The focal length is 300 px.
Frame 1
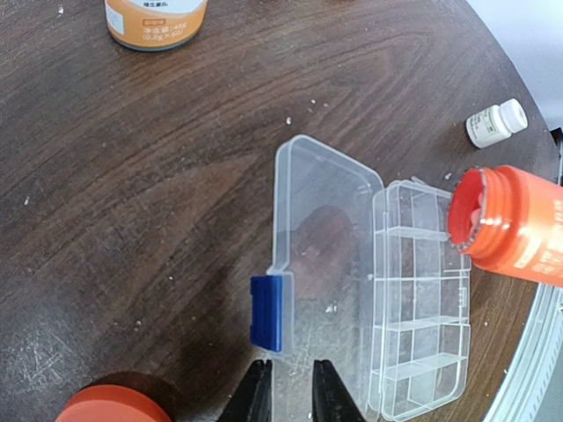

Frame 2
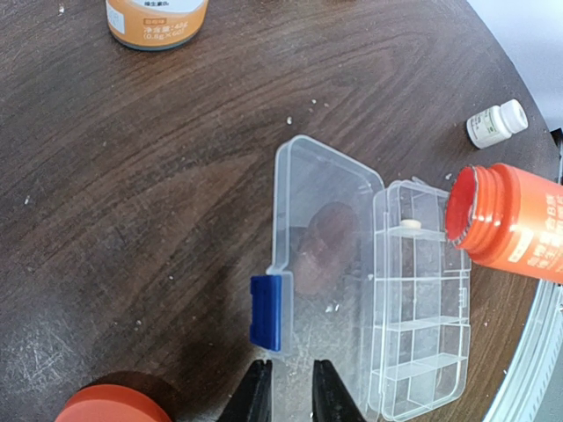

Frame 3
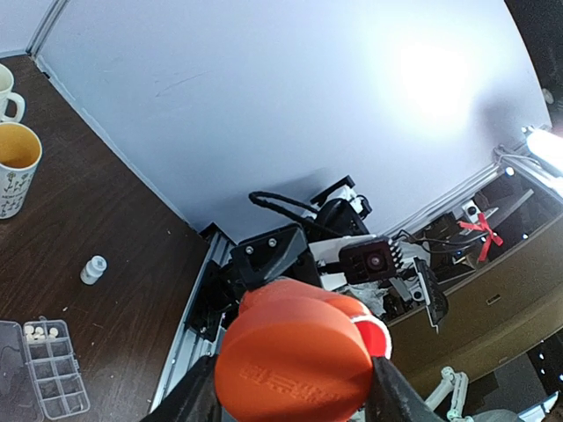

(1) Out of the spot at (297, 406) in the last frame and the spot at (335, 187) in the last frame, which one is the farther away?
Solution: the spot at (335, 187) in the last frame
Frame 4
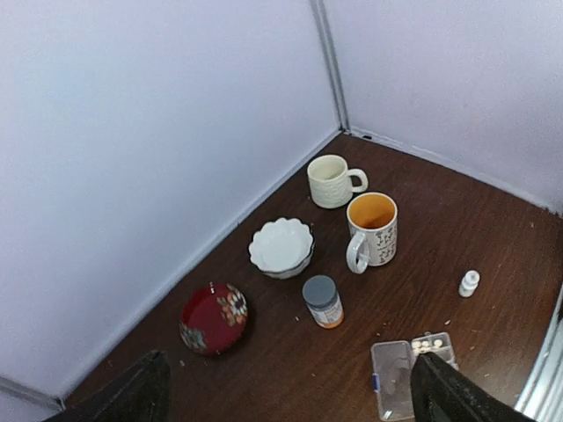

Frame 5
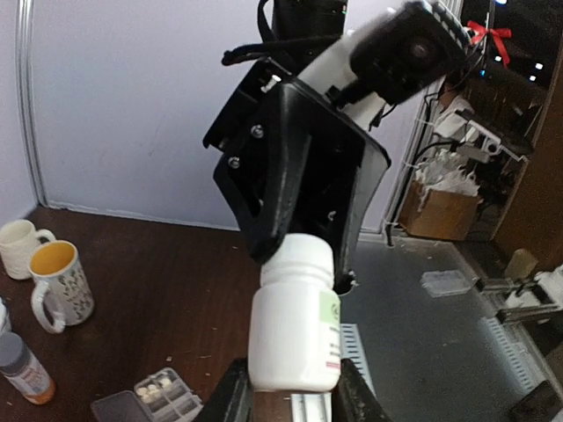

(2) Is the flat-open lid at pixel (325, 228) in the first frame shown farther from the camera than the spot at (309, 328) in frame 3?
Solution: yes
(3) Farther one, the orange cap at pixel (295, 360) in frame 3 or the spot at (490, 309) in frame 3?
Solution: the spot at (490, 309) in frame 3
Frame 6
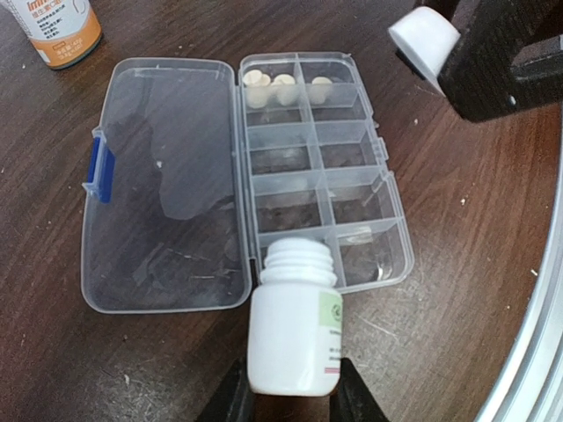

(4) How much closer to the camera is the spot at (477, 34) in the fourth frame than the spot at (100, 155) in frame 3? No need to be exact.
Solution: 4 in
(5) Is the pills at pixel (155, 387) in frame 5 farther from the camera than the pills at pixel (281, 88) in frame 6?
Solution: yes
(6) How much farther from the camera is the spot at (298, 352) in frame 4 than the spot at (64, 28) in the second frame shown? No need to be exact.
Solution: 15 in
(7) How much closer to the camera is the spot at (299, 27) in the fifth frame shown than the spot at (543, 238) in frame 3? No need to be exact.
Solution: 80 in
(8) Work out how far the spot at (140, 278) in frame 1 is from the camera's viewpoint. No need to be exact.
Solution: 4 in
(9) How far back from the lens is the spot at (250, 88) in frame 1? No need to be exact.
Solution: 6 in
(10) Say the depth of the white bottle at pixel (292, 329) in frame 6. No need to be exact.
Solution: 3 in
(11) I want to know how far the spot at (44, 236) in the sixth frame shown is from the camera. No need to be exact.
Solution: 5 in
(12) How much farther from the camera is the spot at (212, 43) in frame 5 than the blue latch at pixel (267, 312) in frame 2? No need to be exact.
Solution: 18 in
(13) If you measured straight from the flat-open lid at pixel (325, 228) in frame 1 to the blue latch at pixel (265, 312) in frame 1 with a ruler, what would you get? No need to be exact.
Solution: 2 in
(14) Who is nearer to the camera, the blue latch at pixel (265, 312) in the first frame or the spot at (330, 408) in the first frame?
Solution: the spot at (330, 408) in the first frame
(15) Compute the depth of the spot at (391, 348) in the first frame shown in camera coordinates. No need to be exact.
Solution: 5 in
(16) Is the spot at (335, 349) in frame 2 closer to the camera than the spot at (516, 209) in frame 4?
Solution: yes
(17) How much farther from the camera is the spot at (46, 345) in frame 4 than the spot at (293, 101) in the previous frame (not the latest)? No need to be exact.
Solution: 14 in
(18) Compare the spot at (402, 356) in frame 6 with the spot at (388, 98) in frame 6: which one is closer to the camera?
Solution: the spot at (402, 356) in frame 6
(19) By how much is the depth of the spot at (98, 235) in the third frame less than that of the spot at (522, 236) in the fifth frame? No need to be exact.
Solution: 67 in
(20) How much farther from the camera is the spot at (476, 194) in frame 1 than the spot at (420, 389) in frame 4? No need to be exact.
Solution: 1 in
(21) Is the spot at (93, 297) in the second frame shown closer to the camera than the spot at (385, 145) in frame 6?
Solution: yes
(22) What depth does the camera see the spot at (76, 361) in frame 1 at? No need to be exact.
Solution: 3 in
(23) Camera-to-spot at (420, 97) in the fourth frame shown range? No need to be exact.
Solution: 26 in
